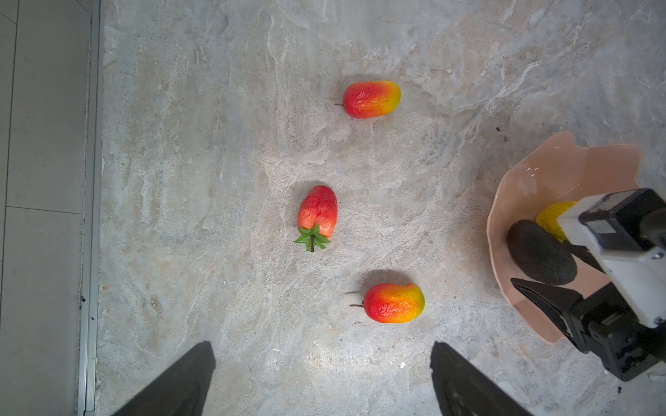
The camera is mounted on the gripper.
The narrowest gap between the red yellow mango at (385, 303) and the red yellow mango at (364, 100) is 0.212 metres.
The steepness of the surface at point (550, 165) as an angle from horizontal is 30°.
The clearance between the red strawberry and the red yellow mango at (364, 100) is 0.099 metres.
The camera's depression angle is 82°.
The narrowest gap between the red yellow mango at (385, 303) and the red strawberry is 0.082 metres.
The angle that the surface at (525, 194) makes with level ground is 11°.
